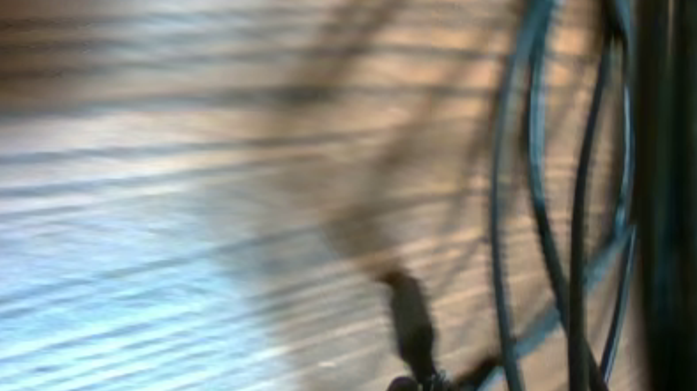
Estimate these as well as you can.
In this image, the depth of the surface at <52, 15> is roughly 10.4 centimeters.
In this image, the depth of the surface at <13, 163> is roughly 11.0 centimeters.
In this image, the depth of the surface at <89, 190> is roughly 11.7 centimeters.
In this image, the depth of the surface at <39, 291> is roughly 12.1 centimeters.
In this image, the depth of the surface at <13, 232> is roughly 11.5 centimeters.
